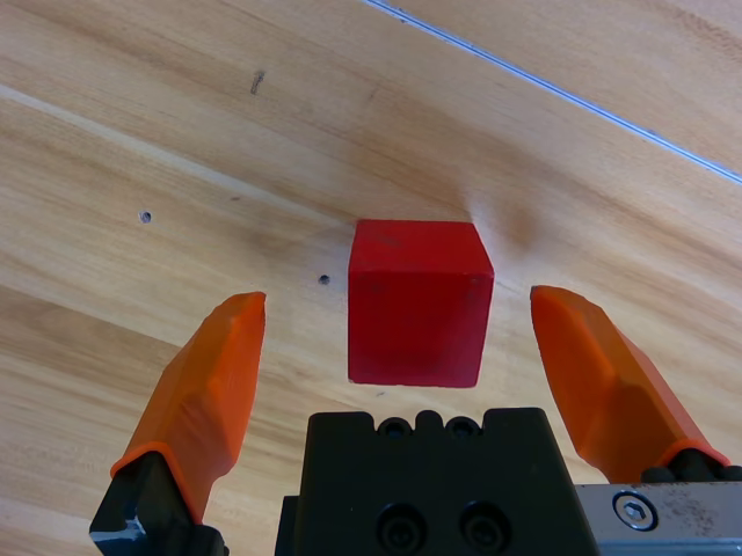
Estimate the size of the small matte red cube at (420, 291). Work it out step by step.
Physical size ≈ 5.3 cm
Edges: (417, 385), (423, 222)
Apparent size = √((423 - 417)² + (385 - 222)²) = 163 px
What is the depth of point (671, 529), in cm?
6.6
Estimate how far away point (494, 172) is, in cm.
15.0
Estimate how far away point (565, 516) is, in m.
0.062
